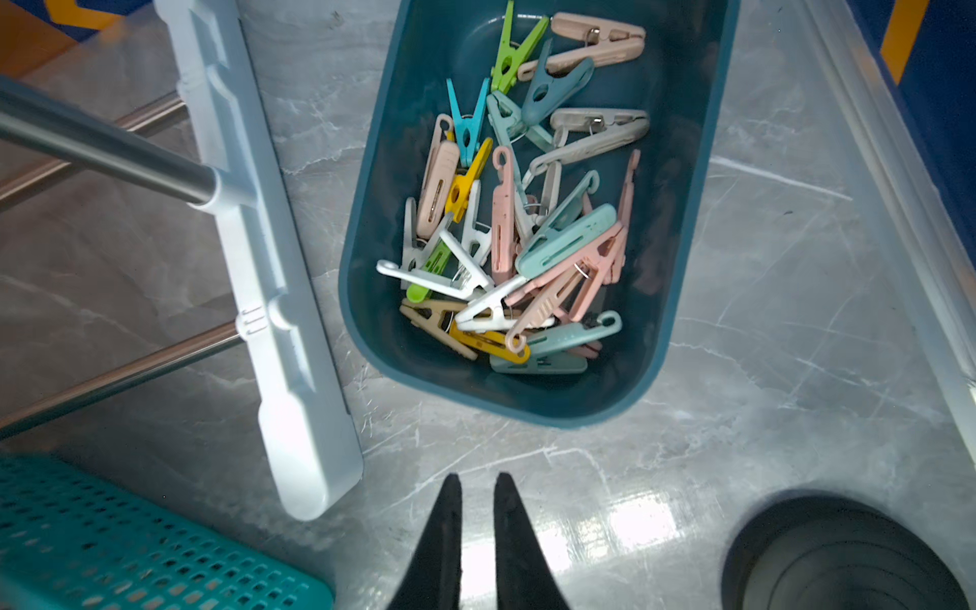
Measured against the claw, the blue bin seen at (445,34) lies left.
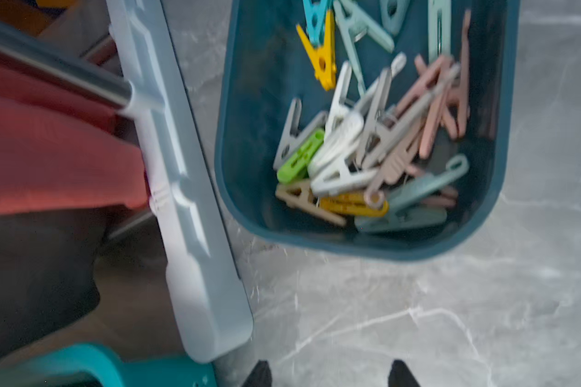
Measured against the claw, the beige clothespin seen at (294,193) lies left.
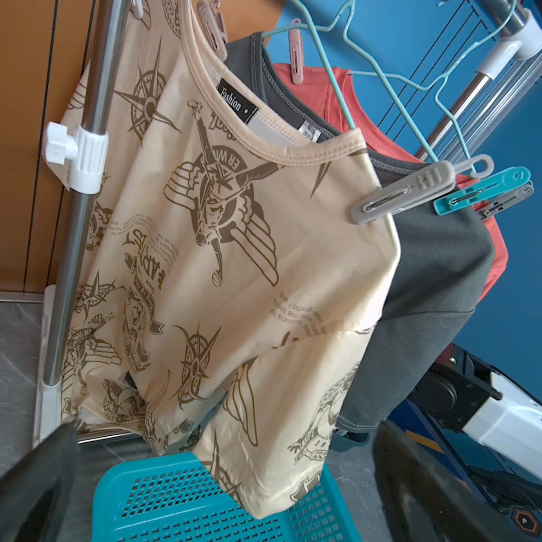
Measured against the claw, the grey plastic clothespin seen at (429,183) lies right.
